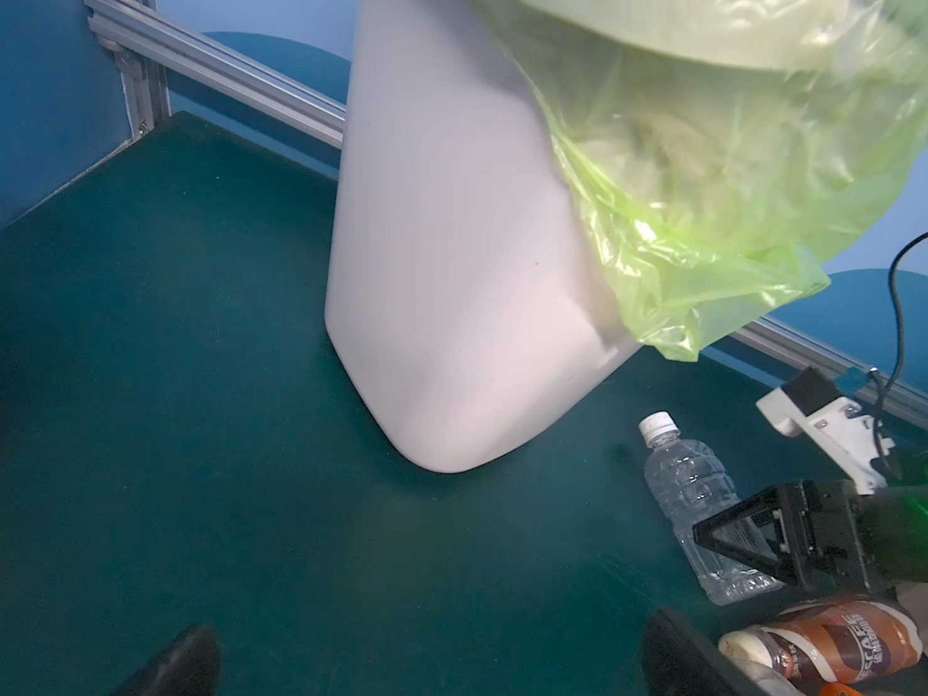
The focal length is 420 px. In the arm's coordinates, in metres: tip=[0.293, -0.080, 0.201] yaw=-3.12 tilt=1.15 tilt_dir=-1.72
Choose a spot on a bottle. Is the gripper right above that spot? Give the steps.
Bottle: at (689, 481)
Spot straight below the gripper: (302, 693)
Offset right in the image ≈ 0.297 m
Offset up in the image ≈ 0.140 m
Image right, in the arm's axes = (cos(yaw), sin(yaw)) = (cos(-3.12), sin(-3.12)) = (-1.000, -0.022)
Image up, in the arm's axes = (-sin(yaw), cos(yaw)) = (0.022, -1.000)
Move = offset right × image right + offset up × image up = 0.297 × (-1.000, -0.022) + 0.140 × (0.022, -1.000) = (-0.294, -0.147) m
New position = tip + move = (0.293, -0.080) + (-0.294, -0.147) = (-0.001, -0.227) m
Distance to move = √((-0.294)² + (-0.147)²) = 0.329 m
Lined up (within 0.02 m)? 0.329 ≥ 0.02, so no
